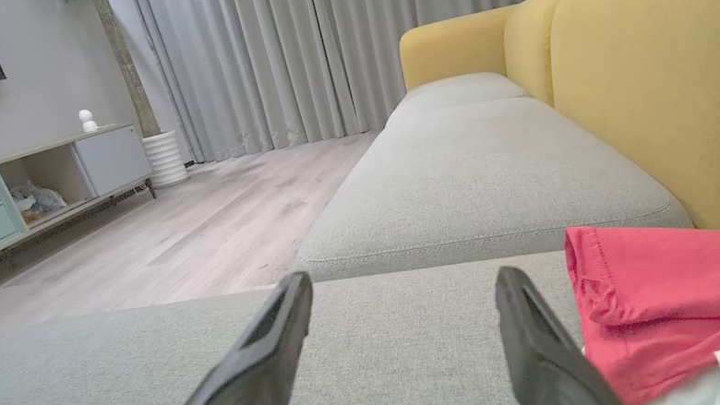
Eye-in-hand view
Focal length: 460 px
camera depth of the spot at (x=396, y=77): 3.65 metres
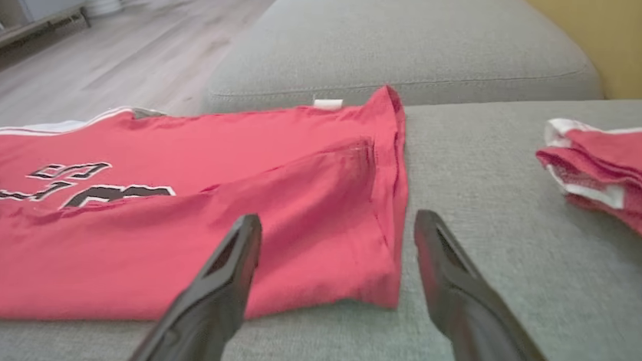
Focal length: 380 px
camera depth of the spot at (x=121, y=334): 0.17 metres
